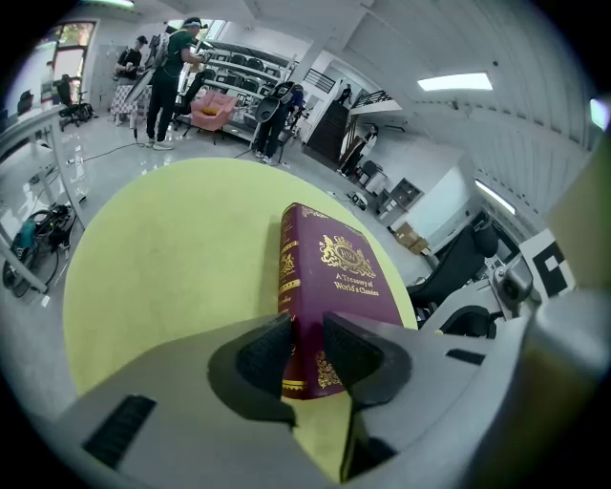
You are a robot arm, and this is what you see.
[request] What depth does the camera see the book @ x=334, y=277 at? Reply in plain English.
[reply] Seen from the camera, the book @ x=334, y=277 lies at a depth of 14.9cm.
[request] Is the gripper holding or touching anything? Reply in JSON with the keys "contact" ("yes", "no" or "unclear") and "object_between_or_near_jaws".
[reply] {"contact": "unclear", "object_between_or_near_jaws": "maroon hardcover book"}
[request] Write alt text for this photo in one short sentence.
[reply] A gripper reaches toward a maroon book with gold decoration on a round yellow-green surface, with people standing in a workshop behind.
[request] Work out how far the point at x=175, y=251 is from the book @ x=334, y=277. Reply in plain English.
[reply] The direct distance between the point at x=175, y=251 and the book @ x=334, y=277 works out to 16.9cm.
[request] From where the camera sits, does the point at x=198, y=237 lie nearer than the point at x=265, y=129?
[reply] Yep
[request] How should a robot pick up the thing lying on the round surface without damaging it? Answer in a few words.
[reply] Grip it gently by the spine, keeping it closed.
